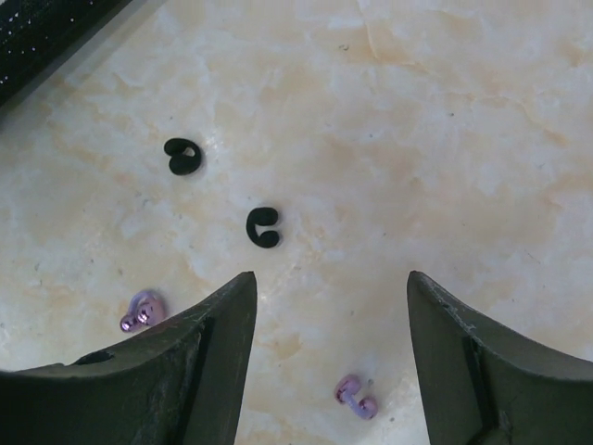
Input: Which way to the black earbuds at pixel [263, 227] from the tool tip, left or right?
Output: left
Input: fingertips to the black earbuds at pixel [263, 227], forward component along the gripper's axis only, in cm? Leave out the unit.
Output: 9.0
